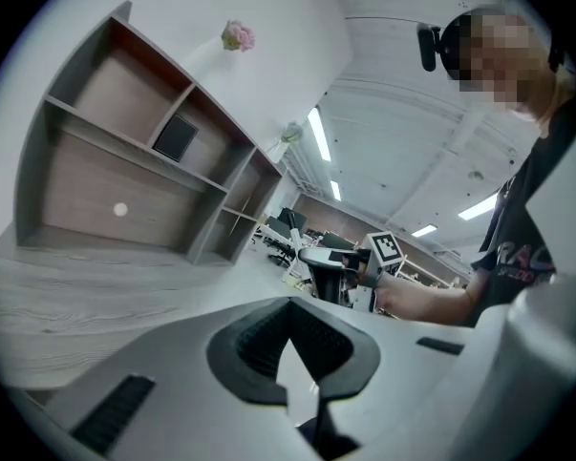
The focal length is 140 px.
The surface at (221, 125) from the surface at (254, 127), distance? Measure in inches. about 6.2 inches
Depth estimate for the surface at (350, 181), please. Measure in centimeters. about 290.5 centimeters
